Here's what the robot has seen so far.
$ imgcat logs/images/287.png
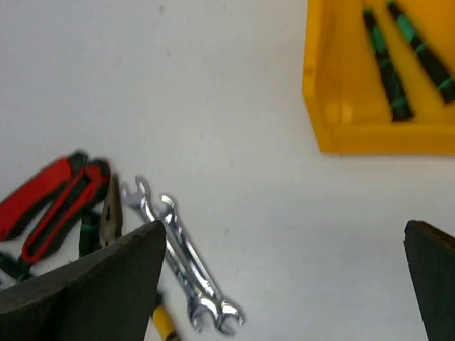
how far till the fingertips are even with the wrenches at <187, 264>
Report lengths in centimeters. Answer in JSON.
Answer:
{"answer_cm": 10.5}
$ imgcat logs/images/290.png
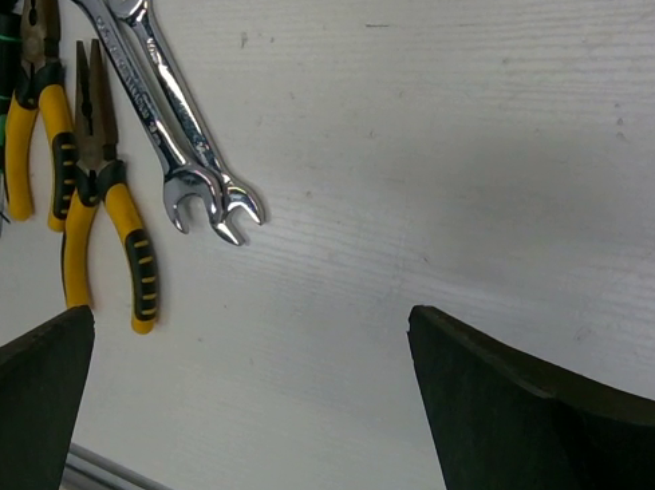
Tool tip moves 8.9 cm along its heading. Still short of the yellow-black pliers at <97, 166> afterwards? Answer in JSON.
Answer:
{"answer": true}
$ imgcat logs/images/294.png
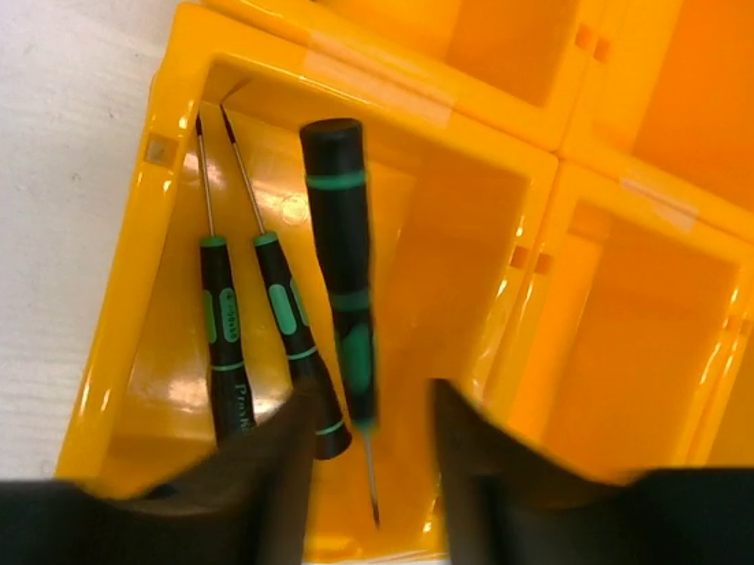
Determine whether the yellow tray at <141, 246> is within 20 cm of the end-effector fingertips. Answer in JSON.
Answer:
{"answer": true}
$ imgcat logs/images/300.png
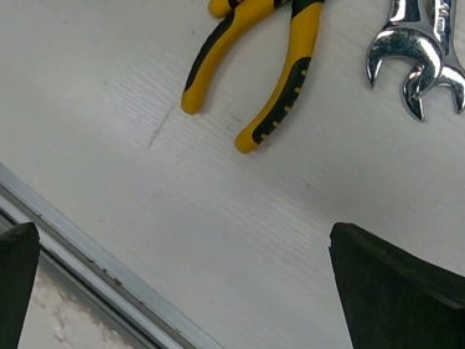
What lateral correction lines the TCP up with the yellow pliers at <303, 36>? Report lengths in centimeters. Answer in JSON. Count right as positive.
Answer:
{"right_cm": 6.0}
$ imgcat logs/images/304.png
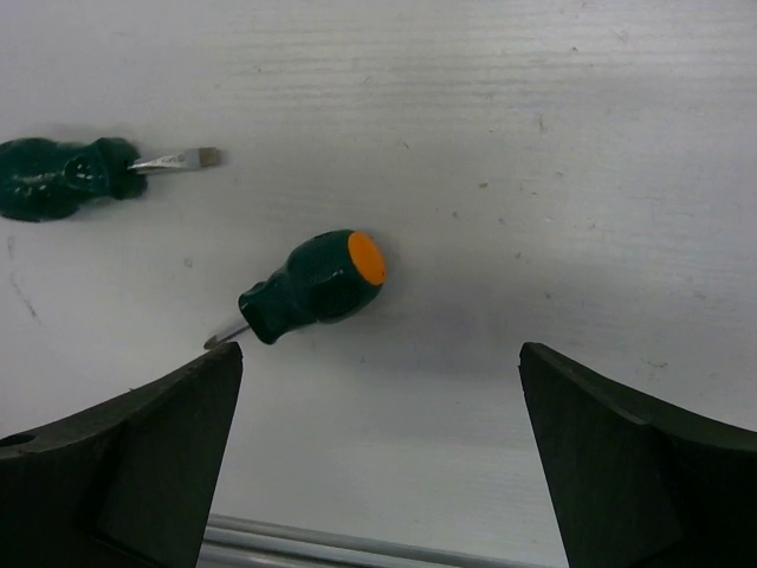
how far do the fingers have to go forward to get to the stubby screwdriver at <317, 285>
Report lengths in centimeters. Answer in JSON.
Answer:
{"answer_cm": 3.1}
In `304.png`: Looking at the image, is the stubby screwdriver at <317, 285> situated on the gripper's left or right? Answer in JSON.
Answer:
{"answer": "left"}
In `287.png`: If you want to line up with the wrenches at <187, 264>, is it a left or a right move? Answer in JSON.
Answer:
{"answer": "left"}
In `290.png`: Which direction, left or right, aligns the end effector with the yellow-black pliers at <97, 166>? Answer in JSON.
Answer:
{"answer": "left"}
